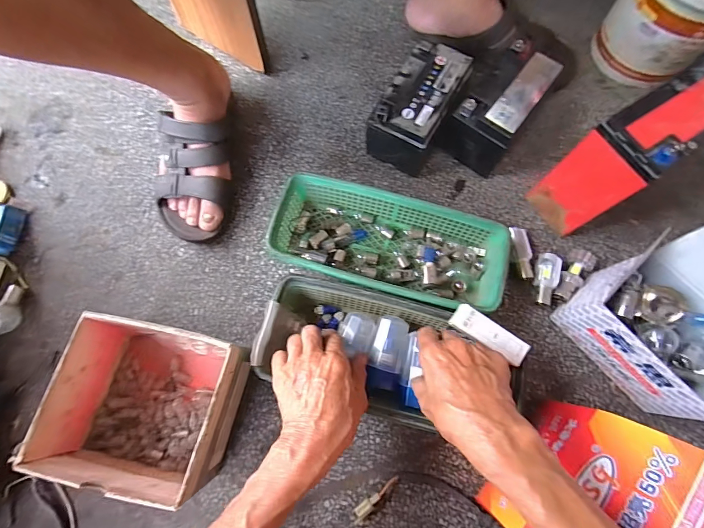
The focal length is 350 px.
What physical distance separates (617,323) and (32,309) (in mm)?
716

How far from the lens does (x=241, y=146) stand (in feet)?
1.77

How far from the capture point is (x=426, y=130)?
1.457 ft

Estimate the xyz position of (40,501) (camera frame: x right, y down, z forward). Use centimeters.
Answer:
(-35.3, 27.0, 39.7)

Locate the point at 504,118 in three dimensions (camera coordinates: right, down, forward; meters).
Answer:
(0.196, -0.187, 0.451)

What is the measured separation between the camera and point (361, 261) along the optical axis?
47.7 centimetres

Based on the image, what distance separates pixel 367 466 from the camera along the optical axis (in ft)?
1.37

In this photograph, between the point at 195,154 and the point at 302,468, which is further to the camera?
the point at 195,154

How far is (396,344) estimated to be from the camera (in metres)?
0.41

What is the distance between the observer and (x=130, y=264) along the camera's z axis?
0.48 m

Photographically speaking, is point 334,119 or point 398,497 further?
point 334,119

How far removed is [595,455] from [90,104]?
31.66 inches

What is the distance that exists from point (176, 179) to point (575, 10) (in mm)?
762

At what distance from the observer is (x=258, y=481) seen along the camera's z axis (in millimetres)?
282

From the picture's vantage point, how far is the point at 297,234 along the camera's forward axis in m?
0.49

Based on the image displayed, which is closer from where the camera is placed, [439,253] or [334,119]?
[439,253]

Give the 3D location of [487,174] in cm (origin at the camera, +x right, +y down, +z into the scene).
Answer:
(20.5, -13.6, 52.9)

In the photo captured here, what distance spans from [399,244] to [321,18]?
1.463 feet

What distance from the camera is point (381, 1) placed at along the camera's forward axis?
63.9 centimetres

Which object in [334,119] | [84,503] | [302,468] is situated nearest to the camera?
[302,468]

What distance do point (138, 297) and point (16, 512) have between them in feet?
0.88

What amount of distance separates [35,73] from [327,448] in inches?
29.18

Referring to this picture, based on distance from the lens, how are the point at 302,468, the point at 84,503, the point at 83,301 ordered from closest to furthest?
the point at 302,468, the point at 84,503, the point at 83,301
